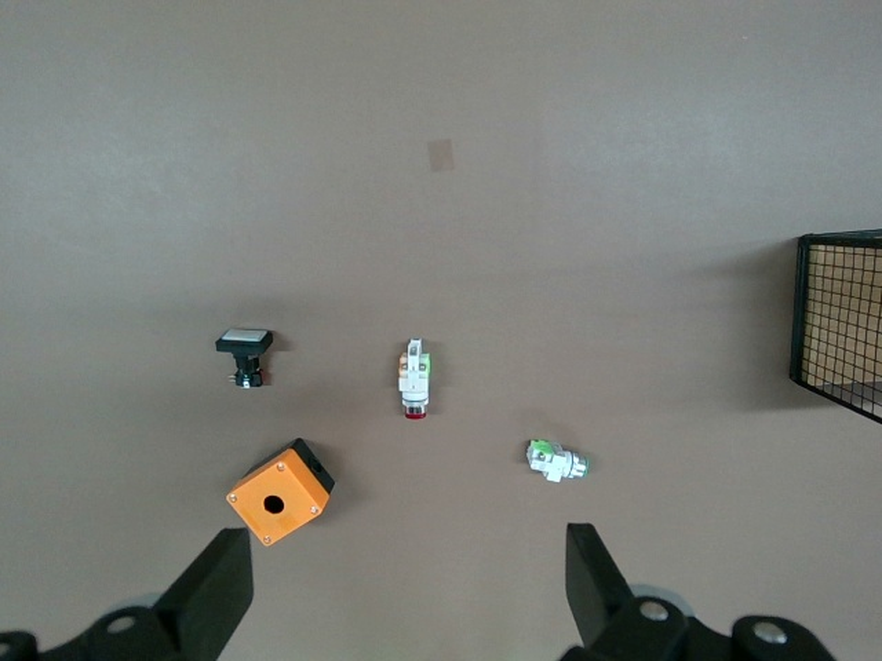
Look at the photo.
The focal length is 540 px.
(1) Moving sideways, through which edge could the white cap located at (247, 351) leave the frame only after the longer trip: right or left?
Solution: right
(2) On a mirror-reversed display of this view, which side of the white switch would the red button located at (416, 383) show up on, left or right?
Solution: right
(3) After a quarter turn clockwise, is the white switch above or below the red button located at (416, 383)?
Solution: below
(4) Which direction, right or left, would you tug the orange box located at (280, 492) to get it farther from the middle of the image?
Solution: left
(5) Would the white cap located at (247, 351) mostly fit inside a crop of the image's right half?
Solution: no
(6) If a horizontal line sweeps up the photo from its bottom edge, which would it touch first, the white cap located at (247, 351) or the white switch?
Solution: the white switch
